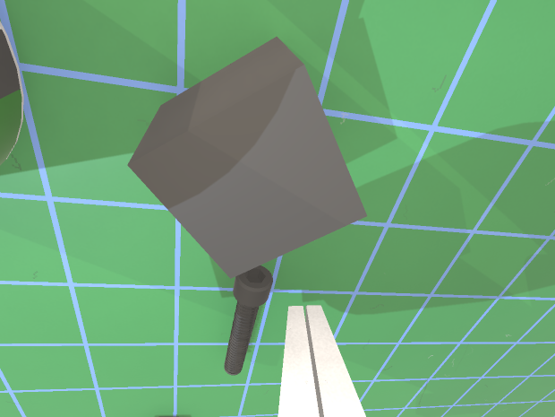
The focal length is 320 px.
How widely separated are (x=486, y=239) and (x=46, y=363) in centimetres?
17.7

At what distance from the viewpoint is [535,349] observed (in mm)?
172

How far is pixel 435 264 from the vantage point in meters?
0.12

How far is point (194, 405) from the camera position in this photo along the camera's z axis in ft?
0.53

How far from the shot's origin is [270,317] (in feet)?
0.42

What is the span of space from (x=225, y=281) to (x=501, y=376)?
18.1 centimetres

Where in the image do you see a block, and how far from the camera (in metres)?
(249, 161), 0.053 metres

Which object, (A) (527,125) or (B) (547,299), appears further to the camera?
(B) (547,299)

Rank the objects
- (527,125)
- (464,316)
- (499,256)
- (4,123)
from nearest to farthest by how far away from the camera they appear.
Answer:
(4,123)
(527,125)
(499,256)
(464,316)

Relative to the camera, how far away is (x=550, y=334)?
16.4 cm

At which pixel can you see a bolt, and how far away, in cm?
(246,314), 10.9 cm

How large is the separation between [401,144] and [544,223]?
71mm

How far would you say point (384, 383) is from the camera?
0.17m

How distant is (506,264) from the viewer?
0.13 metres

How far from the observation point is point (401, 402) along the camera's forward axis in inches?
7.44

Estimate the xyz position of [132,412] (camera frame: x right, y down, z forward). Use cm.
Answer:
(-7.2, 10.1, 15.7)

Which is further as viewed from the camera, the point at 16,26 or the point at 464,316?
the point at 464,316

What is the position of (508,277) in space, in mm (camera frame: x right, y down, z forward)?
(95, 28, 132)

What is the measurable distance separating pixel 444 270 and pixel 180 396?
0.13 m
